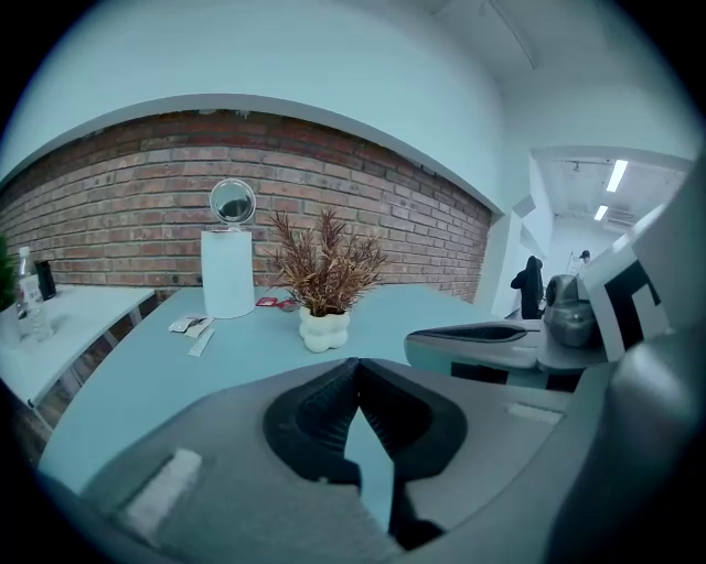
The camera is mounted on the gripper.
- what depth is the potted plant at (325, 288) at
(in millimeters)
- 268 millimeters
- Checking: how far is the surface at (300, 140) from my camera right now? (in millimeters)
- 502 millimeters
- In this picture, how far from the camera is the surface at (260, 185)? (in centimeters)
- 49.8 centimeters
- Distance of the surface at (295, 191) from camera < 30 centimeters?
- no
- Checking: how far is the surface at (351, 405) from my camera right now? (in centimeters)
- 9.4 centimeters
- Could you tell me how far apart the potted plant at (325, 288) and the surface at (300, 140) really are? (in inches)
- 24.0 inches
